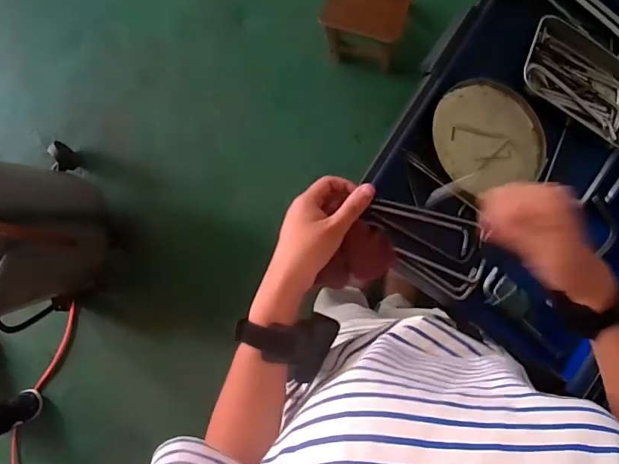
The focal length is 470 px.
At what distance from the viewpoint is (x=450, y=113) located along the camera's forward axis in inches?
24.07

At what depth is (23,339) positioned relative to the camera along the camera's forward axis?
4.496 feet

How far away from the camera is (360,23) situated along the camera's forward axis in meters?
1.048

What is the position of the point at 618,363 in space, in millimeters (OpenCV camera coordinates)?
(267, 105, 323)

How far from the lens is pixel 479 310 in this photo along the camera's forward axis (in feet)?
1.984

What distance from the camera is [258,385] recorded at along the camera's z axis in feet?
1.332

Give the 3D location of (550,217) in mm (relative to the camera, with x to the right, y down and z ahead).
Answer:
(171, -14, 301)

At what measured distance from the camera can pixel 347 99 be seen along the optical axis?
1.310 meters

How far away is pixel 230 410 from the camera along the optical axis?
403mm

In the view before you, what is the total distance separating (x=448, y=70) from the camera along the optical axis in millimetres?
557

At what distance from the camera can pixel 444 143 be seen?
2.000ft

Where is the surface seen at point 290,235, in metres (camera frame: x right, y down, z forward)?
(-0.018, 0.004, 0.439)
